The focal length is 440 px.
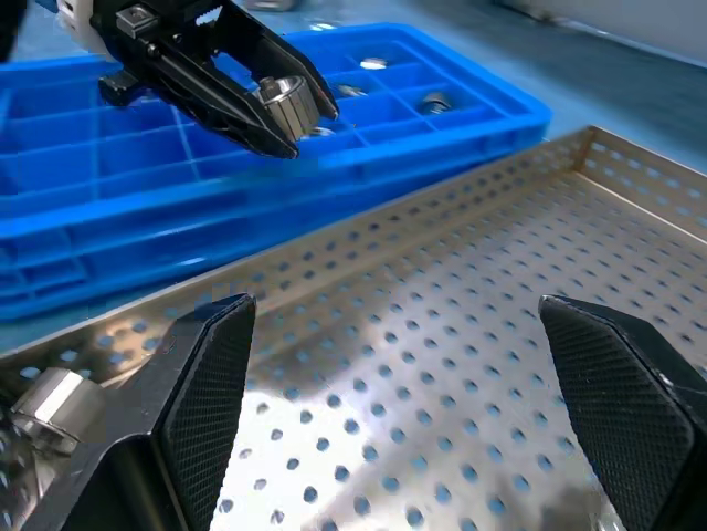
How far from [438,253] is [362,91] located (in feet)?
0.612

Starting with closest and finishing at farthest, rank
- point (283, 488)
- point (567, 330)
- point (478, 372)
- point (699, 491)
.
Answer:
point (699, 491)
point (567, 330)
point (283, 488)
point (478, 372)

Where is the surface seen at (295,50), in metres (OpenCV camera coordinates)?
(-0.028, -0.116, 0.235)

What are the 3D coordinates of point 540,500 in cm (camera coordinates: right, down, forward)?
(7.6, 9.3, 16.7)

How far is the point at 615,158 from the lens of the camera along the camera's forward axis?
1.025 ft

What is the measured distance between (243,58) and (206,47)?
0.83 inches

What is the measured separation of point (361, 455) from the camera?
0.179 meters

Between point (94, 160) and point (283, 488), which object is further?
point (94, 160)

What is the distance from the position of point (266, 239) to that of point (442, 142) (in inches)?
4.58

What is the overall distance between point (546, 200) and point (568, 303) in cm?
24.6

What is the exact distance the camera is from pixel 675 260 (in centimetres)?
27.0

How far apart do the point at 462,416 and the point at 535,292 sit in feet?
0.312

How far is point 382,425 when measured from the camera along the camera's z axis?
18.9 cm

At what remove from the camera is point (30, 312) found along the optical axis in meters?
0.216

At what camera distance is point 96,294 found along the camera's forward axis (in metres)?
0.224

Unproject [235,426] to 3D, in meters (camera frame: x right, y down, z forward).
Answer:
(-0.022, 0.032, 0.085)

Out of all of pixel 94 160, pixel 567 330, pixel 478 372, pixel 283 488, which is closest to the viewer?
pixel 567 330

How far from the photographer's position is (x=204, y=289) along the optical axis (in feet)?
0.658

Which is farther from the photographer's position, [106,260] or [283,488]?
[106,260]

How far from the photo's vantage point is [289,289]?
23.5 cm

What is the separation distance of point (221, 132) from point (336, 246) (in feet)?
0.268

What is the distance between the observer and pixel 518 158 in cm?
28.7

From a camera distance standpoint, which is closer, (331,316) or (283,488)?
(283,488)
